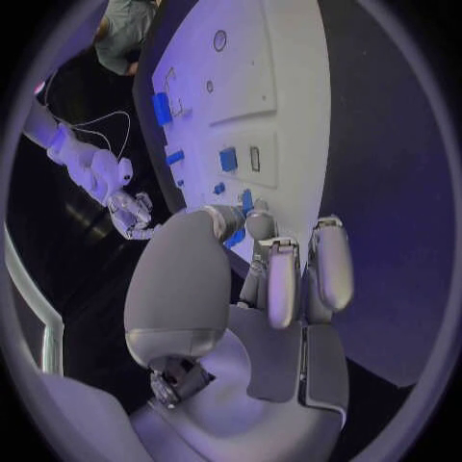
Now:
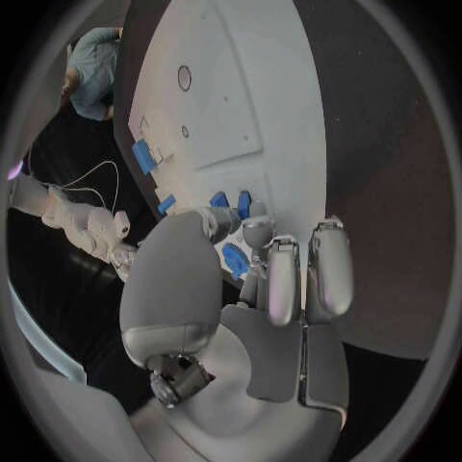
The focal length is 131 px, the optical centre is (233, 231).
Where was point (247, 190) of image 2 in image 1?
[257, 146]
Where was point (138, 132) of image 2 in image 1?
[162, 82]
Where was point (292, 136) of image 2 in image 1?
[303, 105]
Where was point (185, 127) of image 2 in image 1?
[210, 83]
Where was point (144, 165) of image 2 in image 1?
[161, 116]
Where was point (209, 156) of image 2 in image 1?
[227, 111]
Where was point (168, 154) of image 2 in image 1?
[188, 108]
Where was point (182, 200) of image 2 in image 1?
[190, 156]
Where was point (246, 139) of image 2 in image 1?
[264, 98]
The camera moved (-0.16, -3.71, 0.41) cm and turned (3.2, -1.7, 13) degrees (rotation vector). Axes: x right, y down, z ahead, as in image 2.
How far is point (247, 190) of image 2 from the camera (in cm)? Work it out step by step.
Same point in image 1: (257, 146)
Lens distortion: too large to triangulate
Estimated depth ~ 13.1 cm
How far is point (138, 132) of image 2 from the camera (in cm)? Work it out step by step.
Same point in image 1: (162, 82)
Lens distortion: too large to triangulate
Estimated depth ~ 21.5 cm
